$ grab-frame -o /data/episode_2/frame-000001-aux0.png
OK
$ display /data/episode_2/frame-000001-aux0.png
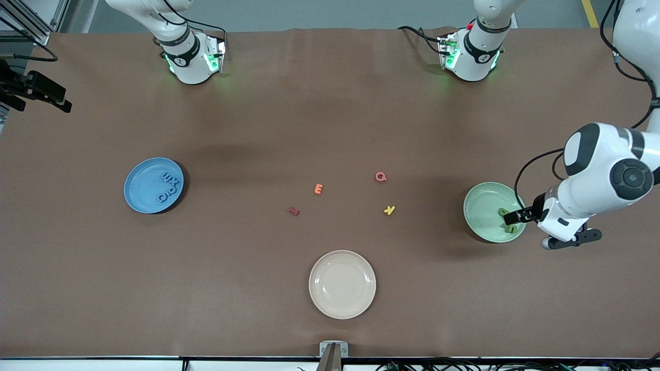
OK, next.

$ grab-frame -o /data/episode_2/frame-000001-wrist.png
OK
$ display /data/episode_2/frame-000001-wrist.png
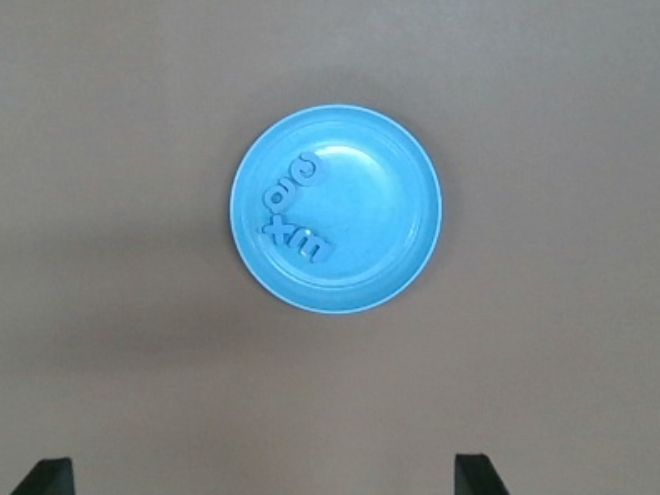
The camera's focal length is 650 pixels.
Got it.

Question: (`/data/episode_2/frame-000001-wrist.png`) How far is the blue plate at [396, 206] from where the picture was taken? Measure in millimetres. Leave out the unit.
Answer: 622

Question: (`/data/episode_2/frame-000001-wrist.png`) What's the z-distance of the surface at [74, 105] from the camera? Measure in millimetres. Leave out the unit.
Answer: 598

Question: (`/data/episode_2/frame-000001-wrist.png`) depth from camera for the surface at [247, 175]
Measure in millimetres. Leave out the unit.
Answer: 600

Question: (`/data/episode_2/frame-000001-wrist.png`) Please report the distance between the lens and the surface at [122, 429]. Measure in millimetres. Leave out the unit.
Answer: 666

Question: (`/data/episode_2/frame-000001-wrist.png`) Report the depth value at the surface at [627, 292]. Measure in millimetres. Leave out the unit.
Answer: 653

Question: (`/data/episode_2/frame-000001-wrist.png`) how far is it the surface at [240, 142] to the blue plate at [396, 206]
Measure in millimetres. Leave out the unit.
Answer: 160

